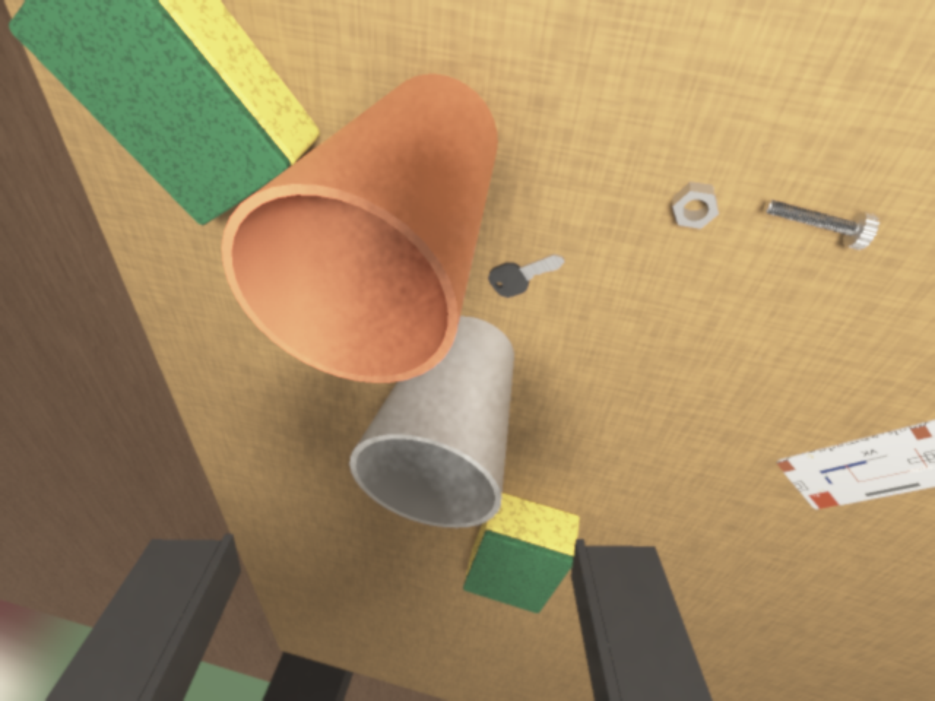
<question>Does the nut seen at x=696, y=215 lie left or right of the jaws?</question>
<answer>right</answer>
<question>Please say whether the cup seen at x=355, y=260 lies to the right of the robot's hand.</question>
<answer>no</answer>
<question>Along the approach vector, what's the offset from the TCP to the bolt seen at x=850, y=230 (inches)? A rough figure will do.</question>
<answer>about 6 in</answer>
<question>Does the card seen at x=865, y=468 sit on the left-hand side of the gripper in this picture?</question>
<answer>no</answer>
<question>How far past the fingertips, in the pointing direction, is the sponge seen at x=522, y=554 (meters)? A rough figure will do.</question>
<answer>about 0.23 m</answer>
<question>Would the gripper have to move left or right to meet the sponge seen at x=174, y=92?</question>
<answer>left</answer>
